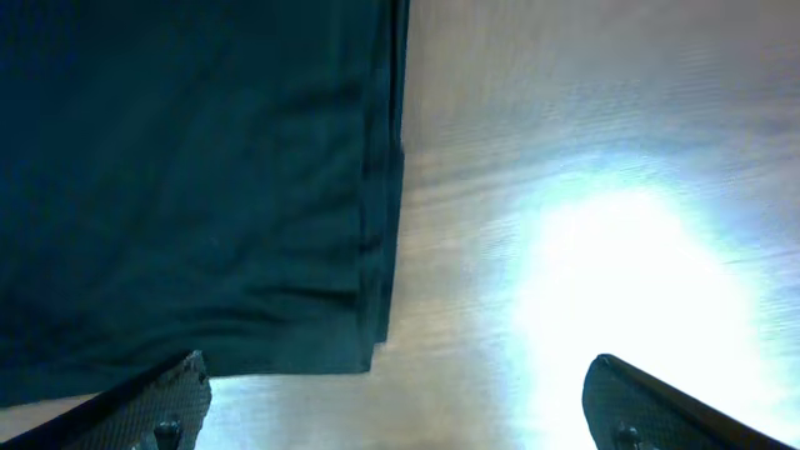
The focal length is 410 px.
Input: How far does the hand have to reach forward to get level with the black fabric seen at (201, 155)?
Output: 14.3 cm
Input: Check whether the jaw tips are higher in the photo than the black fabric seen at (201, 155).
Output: no
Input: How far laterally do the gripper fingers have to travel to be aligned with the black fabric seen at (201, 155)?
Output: 10.7 cm to the left
